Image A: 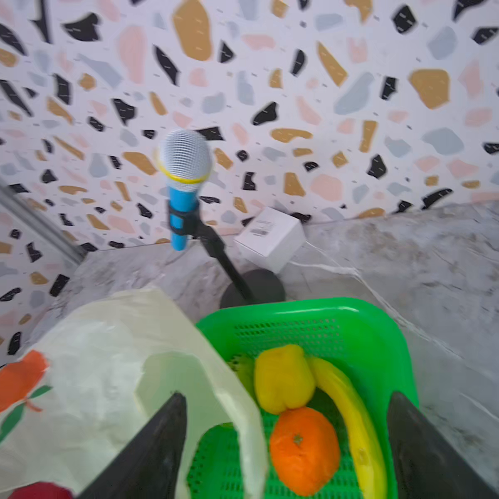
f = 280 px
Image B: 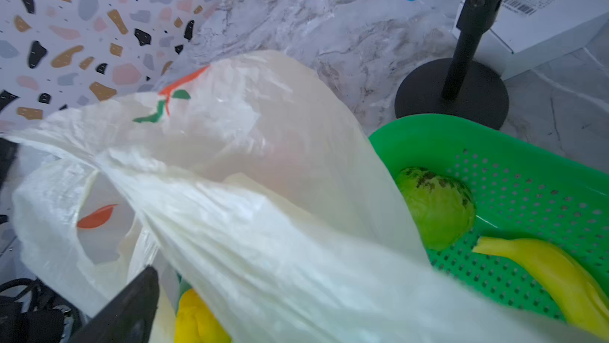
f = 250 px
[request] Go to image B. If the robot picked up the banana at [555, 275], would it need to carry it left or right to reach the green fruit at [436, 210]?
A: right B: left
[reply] B
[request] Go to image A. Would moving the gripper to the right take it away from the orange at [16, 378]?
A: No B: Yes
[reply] B
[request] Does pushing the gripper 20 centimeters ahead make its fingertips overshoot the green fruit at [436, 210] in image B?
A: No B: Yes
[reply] B
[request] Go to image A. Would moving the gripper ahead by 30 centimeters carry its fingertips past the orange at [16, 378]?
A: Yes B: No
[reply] A
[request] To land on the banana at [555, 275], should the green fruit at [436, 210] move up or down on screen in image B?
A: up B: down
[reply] B
